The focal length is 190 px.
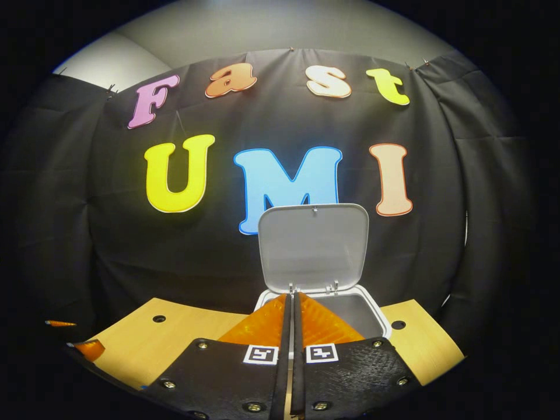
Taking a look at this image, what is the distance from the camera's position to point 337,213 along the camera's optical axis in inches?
11.21

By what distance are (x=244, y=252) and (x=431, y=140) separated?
0.907m

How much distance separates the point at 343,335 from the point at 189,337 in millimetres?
580

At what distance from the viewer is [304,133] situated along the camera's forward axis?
565 mm

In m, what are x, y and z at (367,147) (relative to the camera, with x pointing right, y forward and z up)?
(0.299, 0.563, 0.249)

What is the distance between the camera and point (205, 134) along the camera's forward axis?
565 millimetres

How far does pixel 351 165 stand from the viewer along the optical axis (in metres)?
0.566

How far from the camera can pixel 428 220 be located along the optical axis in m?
0.563

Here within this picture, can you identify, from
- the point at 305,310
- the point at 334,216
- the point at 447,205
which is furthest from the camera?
the point at 447,205

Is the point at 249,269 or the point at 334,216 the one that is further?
the point at 249,269

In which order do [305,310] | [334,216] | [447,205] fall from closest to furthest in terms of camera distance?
1. [305,310]
2. [334,216]
3. [447,205]

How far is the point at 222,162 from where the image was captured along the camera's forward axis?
1.869 ft

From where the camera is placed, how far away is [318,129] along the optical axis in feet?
1.849

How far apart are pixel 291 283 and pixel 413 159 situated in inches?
26.33

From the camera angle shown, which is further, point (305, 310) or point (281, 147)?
point (281, 147)

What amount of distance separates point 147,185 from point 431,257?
46.70 inches

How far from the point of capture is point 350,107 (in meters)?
0.557

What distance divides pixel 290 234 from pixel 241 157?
1.269ft

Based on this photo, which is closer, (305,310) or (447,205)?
(305,310)

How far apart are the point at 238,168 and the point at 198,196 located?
0.168 metres

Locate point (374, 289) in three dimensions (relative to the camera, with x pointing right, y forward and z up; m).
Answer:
(0.354, 0.582, -0.343)

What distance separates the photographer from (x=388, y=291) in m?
0.581

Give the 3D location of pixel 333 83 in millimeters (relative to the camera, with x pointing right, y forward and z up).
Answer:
(197, 548, 569)
